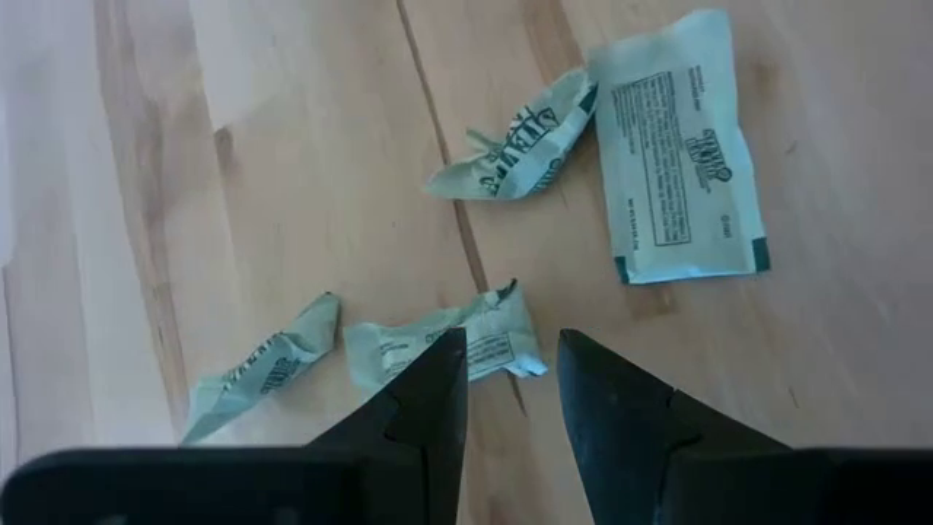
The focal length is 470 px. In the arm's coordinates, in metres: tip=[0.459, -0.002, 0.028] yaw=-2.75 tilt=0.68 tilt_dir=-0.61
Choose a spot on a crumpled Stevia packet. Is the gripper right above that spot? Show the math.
Crumpled Stevia packet: at (489, 334)
Spot straight below the gripper: (516, 349)
Offset right in the picture ≈ -0.006 m
Offset up in the picture ≈ 0.004 m
Picture right, in the arm's axes = (cos(yaw), sin(yaw)) = (cos(-2.75), sin(-2.75)) = (-0.924, -0.382)
Picture up, in the arm's axes = (-sin(yaw), cos(yaw)) = (0.382, -0.924)
Move = offset right * picture right + offset up * picture up = -0.006 * (-0.924, -0.382) + 0.004 * (0.382, -0.924) = (0.007, -0.001) m
Target = tip + move = (0.459, -0.002) + (0.007, -0.001) = (0.466, -0.003) m
Length of the move = sqrt(0.007^2 + (-0.001)^2) = 0.007 m
Lined up (within 0.02 m)? 0.007 < 0.02, so yes
